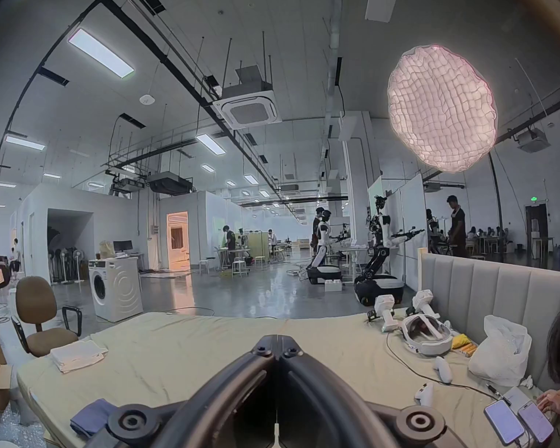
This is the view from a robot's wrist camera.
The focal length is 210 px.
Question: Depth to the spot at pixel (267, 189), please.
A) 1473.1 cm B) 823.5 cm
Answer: B

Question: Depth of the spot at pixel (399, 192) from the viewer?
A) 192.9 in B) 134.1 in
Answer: B

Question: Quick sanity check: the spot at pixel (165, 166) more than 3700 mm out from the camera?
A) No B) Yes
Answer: B

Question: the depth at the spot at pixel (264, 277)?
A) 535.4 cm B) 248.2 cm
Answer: A

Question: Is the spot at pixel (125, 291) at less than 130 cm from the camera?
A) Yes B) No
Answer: B

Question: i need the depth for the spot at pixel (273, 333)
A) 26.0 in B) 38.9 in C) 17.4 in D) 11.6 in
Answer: B

